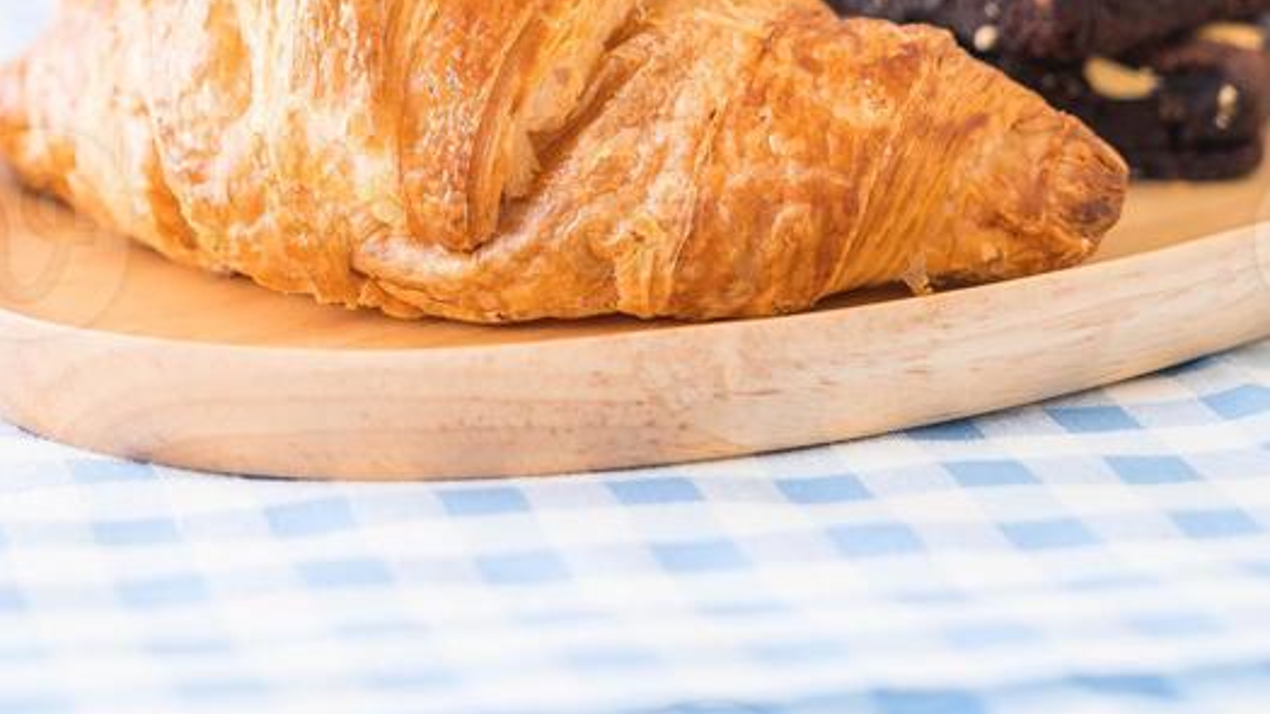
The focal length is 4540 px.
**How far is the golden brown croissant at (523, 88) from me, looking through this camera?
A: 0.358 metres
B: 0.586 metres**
B

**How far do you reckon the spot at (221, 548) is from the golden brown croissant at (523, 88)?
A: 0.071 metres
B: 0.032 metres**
A

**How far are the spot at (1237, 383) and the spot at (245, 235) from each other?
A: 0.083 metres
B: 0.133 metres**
B

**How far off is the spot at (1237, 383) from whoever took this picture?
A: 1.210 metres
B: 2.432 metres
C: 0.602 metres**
C

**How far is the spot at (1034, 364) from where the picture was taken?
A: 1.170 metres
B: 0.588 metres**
B

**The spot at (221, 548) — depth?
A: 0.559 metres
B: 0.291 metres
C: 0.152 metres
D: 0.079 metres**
A

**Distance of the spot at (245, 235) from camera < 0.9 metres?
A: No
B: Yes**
B

